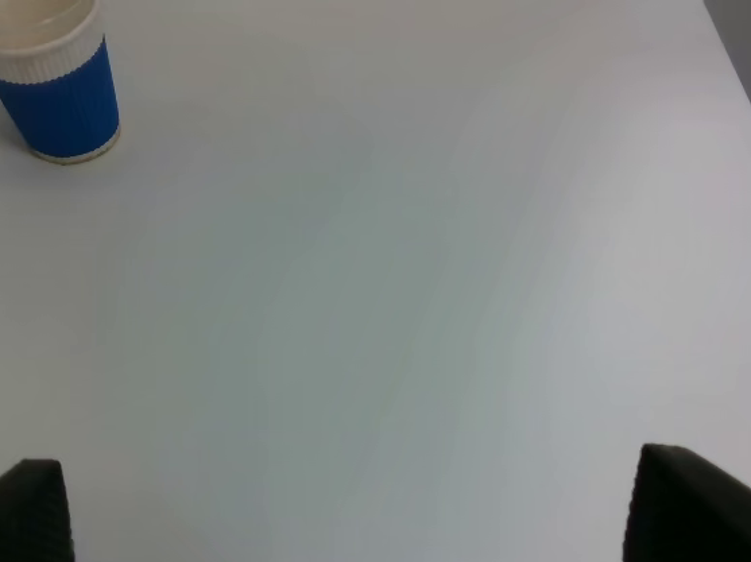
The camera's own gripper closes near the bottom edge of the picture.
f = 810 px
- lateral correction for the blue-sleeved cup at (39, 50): Left
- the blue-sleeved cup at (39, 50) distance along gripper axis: 33.5 centimeters
